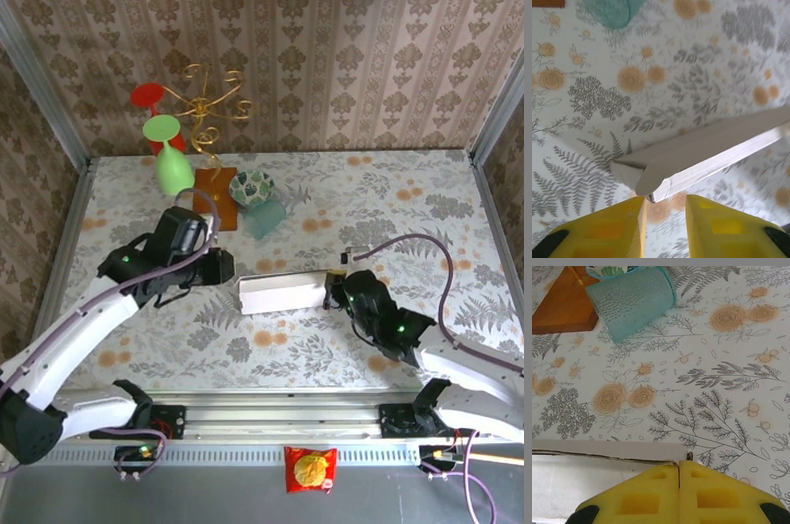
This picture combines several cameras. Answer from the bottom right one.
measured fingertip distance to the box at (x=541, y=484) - 6 centimeters.
